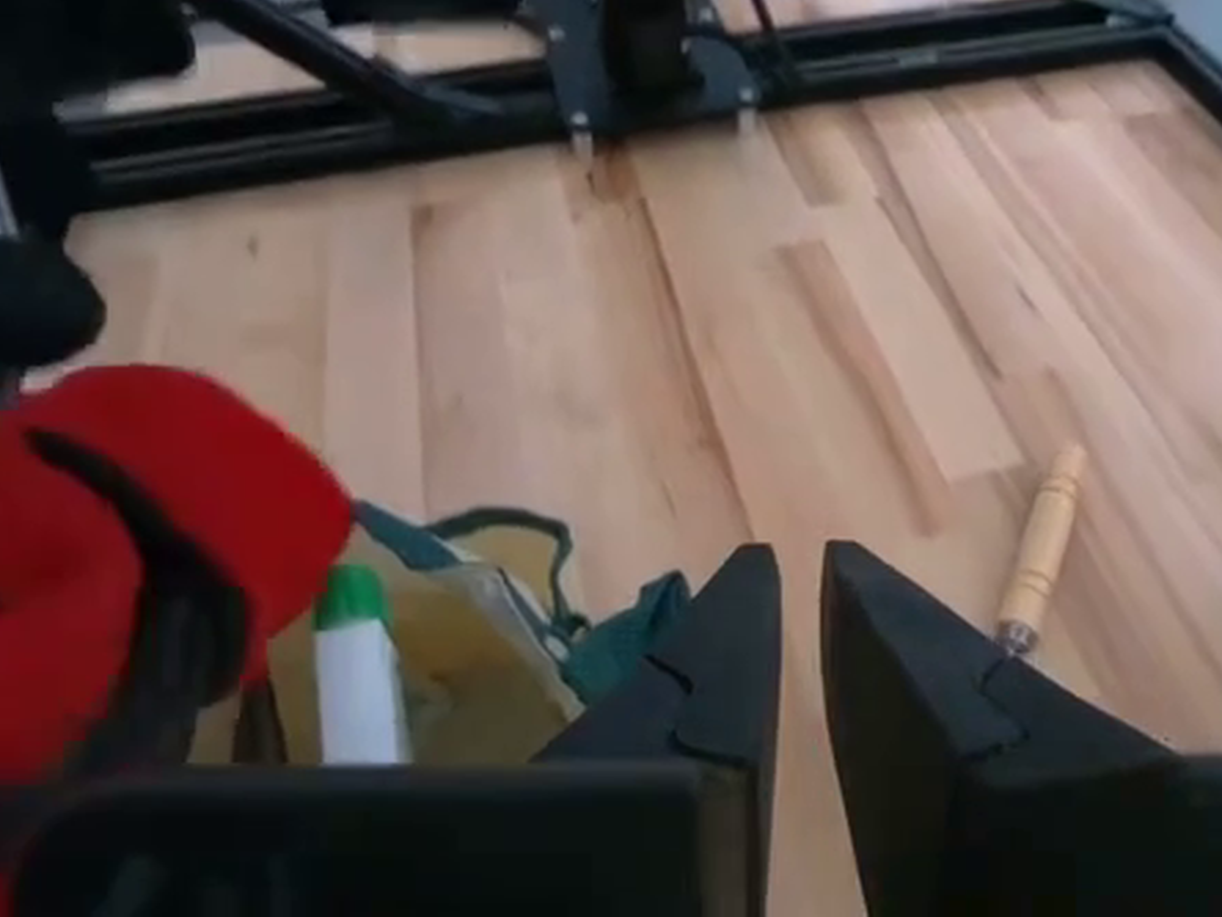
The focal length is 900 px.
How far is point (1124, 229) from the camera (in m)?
0.52
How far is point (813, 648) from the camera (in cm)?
36.0
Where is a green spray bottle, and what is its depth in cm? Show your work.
Pixel: (348, 678)
Opposite edges: (314, 668), (396, 663)
Apparent span = sqrt((396 - 314)**2 + (668 - 663)**2) = 82 px
Actual span ~ 1.7 cm
Distance = focal length * actual span / apparent span = 900 * 1.7 / 82 = 18.7 cm
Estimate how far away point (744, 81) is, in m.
0.57
